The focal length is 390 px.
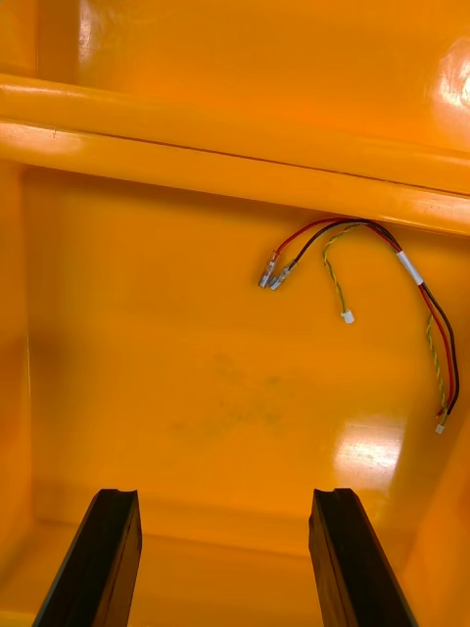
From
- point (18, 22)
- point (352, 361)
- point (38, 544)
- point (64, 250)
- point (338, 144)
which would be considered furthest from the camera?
point (38, 544)

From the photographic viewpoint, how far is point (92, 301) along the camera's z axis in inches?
9.41

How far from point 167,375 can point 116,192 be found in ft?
0.388

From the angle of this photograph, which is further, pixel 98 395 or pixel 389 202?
pixel 98 395

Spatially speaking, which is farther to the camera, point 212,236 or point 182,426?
point 182,426

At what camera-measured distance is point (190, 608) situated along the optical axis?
0.874ft

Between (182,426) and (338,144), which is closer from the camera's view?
(338,144)

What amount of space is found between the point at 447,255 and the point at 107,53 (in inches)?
8.54

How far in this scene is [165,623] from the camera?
0.257 m

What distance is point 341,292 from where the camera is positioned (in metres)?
0.234

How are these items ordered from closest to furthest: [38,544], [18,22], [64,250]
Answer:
[18,22] → [64,250] → [38,544]

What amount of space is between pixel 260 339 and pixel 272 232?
0.221 feet

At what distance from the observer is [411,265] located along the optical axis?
22.6 cm

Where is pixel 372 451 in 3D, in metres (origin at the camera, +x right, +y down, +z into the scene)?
(0.104, 0.098, 0.274)

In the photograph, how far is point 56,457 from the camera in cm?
28.1

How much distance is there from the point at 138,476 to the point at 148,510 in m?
0.033

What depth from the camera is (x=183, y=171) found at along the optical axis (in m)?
0.153

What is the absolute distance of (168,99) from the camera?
20.0 cm

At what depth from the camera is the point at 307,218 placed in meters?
0.220

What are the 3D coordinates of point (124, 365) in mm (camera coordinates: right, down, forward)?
(-67, 35, 254)

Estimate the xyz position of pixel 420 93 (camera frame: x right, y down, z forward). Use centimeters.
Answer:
(10.0, -11.3, 19.7)

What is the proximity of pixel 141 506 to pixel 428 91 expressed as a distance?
32.6cm

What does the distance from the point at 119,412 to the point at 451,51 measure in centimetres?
28.3
